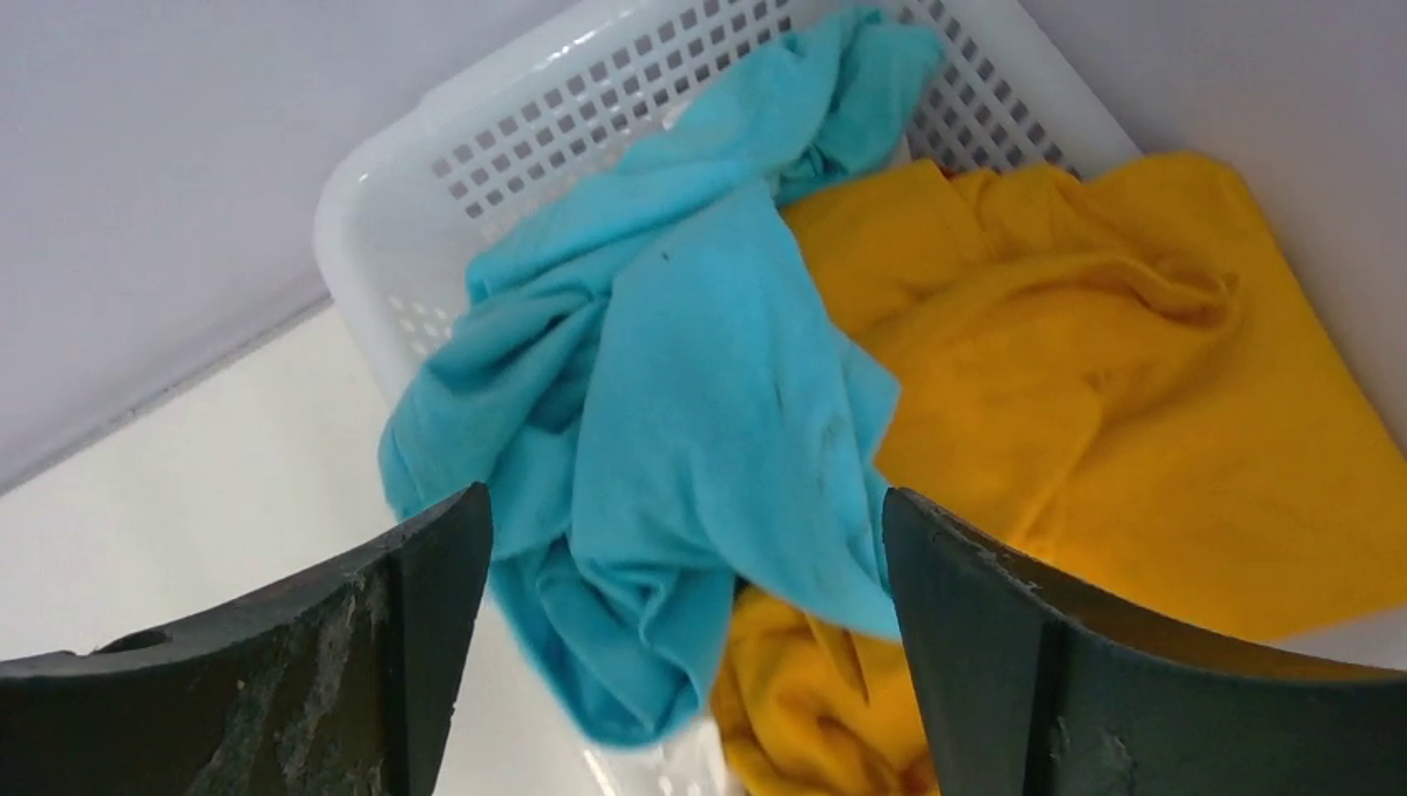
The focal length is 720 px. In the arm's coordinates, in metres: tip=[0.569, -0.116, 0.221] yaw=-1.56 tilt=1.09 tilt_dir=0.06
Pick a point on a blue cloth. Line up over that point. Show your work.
Blue cloth: at (647, 388)
Spot straight below the gripper: (705, 518)
Offset right in the image: about -0.017 m
Offset up in the image: about 0.037 m
Image right, in the arm's axes = (cos(yaw), sin(yaw)) = (cos(-1.56), sin(-1.56)) = (0.011, -1.000)
Image up, in the arm's axes = (-sin(yaw), cos(yaw)) = (1.000, 0.011)
Move = offset right * image right + offset up * image up = -0.017 * (0.011, -1.000) + 0.037 * (1.000, 0.011) = (0.037, 0.017) m
Goal = tip + move = (0.569, -0.116) + (0.037, 0.017) = (0.606, -0.099) m
Distance to move = sqrt(0.037^2 + 0.017^2) = 0.041 m
Lined up to begin with (within 0.02 m)? 0.041 >= 0.02, so no
